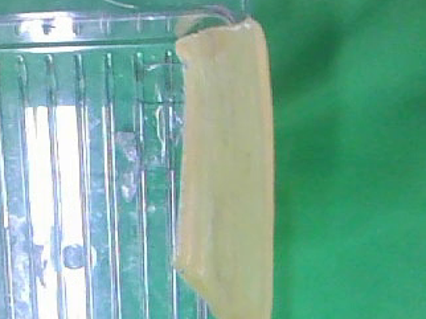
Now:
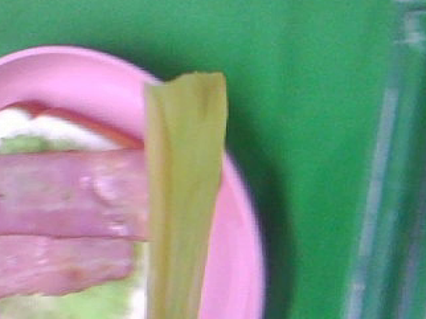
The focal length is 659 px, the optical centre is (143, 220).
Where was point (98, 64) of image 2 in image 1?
out of view
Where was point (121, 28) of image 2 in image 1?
out of view
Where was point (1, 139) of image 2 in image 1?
out of view
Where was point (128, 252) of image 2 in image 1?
out of view
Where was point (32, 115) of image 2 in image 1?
out of view
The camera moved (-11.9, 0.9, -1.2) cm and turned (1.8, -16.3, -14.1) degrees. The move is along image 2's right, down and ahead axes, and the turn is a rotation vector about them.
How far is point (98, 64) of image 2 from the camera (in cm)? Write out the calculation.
In image 1: out of view, so can't triangulate
Depth ≈ 31.6 cm
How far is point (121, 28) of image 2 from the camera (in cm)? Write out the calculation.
In image 1: out of view, so can't triangulate
Depth ≈ 34.1 cm
